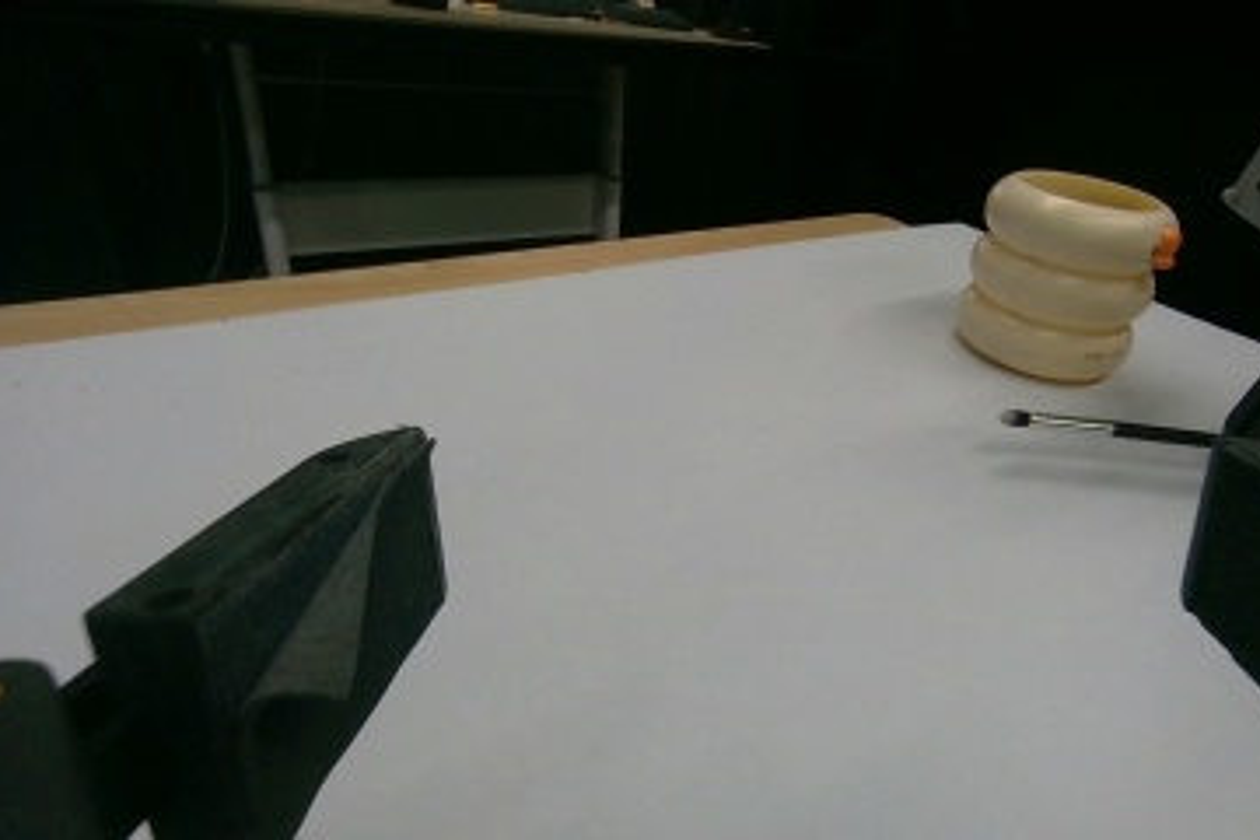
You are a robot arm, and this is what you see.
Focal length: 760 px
**Question:** Do you know how wide the cream ribbed holder is? Round it.
**Answer:** roughly 10 centimetres

